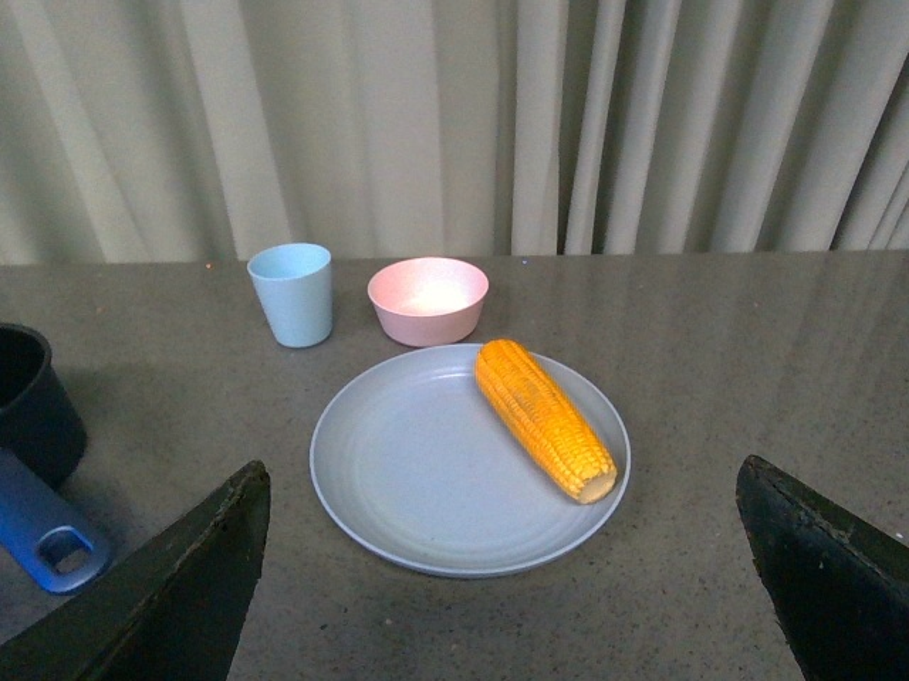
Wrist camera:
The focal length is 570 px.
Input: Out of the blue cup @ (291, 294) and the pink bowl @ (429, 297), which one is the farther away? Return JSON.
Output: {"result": "pink bowl"}
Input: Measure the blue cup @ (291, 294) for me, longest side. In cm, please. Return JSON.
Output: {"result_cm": 10.6}
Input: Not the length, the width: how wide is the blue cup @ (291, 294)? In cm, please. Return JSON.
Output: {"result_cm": 6.6}
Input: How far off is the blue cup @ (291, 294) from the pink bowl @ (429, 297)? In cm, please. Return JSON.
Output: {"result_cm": 15.6}
